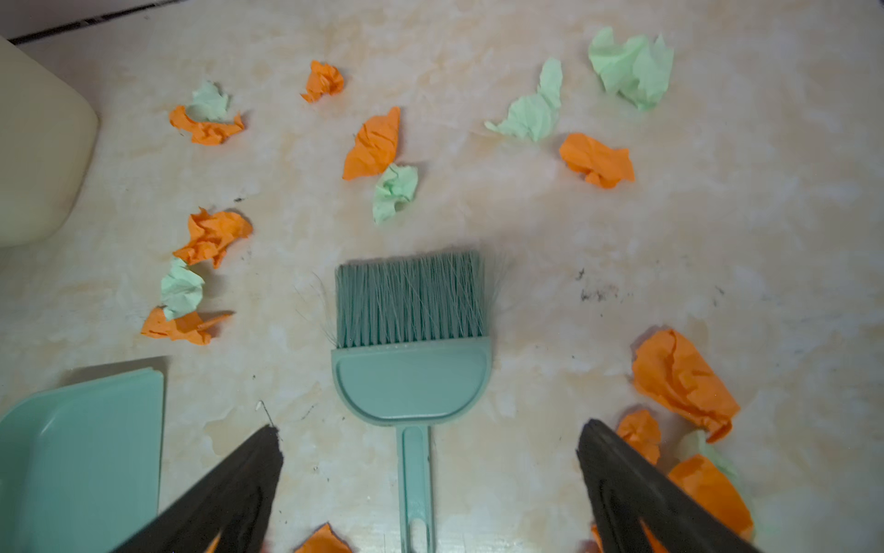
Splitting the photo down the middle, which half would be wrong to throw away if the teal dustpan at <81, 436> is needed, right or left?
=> Left
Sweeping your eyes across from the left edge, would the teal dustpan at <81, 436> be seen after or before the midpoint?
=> Before
